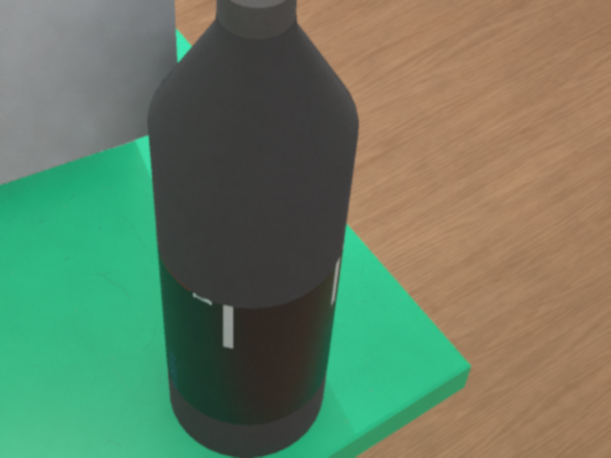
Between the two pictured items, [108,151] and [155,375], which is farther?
[108,151]

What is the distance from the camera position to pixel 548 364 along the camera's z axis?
163.7 centimetres

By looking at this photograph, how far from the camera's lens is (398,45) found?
196.7 cm

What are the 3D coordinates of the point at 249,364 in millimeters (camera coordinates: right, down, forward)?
(-27, 65, 590)

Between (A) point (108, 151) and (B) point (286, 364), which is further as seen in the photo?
(A) point (108, 151)

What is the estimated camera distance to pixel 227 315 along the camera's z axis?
55.5cm

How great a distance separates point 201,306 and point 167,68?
0.109 meters

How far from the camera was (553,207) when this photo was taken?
1.792 m

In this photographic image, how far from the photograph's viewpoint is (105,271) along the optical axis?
0.741 meters

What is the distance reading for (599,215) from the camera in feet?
5.866

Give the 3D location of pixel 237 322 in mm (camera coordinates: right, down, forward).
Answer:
(-31, 42, 558)

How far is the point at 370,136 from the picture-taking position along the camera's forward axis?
6.078ft

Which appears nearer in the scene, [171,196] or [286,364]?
[171,196]

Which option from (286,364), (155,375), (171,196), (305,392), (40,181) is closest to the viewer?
(171,196)

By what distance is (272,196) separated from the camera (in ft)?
1.592

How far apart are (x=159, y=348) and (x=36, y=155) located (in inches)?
8.05

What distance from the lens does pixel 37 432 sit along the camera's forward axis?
67.7 centimetres

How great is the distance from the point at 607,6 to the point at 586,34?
3.21 inches

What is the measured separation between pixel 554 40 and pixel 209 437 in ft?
4.804

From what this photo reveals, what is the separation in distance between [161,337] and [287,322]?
0.557ft

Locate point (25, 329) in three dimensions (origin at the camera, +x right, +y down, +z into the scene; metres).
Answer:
(-0.163, 0.059, 0.714)

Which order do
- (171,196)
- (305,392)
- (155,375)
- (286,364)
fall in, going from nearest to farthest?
(171,196) < (286,364) < (305,392) < (155,375)

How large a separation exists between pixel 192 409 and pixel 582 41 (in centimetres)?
149.1
